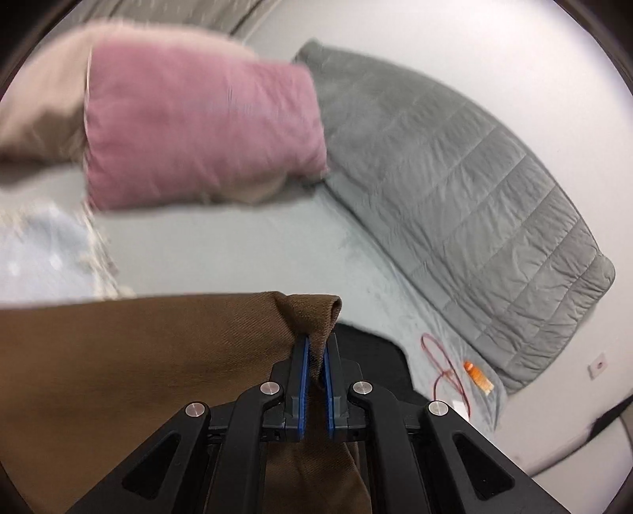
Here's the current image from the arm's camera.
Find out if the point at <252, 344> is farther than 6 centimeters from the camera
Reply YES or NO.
YES

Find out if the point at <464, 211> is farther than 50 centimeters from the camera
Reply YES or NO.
YES

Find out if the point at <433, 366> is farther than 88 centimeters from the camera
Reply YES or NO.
NO

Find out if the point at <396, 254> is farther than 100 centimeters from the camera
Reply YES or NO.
NO

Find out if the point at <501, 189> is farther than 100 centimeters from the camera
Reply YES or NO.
NO

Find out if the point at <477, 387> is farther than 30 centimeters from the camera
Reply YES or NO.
YES

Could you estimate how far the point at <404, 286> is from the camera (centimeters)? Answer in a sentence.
The image puts the point at <404, 286> at a depth of 65.7 centimeters.

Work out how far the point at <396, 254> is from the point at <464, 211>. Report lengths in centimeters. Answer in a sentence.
The distance of the point at <396, 254> from the point at <464, 211> is about 25.2 centimeters.

